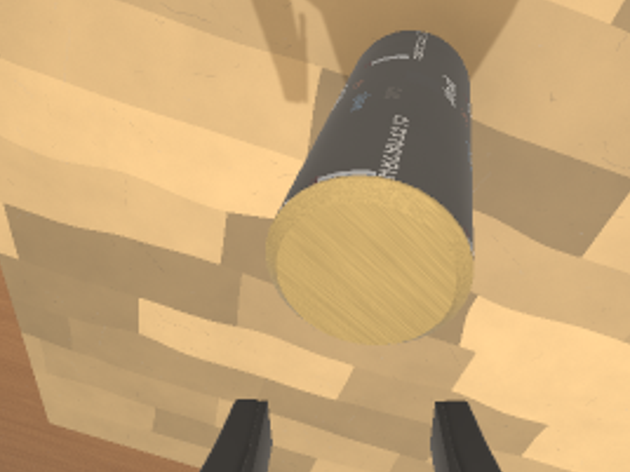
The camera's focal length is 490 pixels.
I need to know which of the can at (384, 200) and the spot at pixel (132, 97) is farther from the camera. My answer is the spot at pixel (132, 97).
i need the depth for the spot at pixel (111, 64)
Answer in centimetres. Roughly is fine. Around 26 cm.
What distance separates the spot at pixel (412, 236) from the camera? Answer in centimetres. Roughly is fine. Somewhere near 11 cm.
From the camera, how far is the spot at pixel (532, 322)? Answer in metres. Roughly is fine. Roughly 0.28 m.
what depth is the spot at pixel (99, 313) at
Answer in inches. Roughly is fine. 15 in from the camera.
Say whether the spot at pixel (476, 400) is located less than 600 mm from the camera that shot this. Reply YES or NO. YES.
